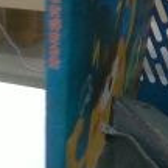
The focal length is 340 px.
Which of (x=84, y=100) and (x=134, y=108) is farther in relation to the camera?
(x=84, y=100)

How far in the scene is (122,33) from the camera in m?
0.191

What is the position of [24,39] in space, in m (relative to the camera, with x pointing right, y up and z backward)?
(-0.365, 0.273, -2.065)

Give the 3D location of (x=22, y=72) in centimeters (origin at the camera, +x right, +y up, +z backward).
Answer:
(-31.8, 6.1, -175.1)

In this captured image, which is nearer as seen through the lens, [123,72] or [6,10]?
[123,72]

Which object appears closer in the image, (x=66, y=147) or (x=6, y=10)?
(x=66, y=147)

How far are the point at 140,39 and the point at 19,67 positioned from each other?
5.131 feet

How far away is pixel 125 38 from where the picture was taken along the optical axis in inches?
8.06

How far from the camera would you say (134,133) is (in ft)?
0.313

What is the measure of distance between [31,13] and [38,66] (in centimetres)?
35.7

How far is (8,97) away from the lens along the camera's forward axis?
0.402 meters

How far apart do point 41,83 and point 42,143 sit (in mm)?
1356

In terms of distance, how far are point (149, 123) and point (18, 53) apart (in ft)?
6.175

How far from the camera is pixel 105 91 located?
180 mm

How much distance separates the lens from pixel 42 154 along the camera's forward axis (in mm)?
327

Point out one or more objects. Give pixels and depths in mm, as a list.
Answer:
- blue picture book (73, 66): 116 mm

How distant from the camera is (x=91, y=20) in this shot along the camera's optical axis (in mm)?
126

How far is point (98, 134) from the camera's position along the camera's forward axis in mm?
189
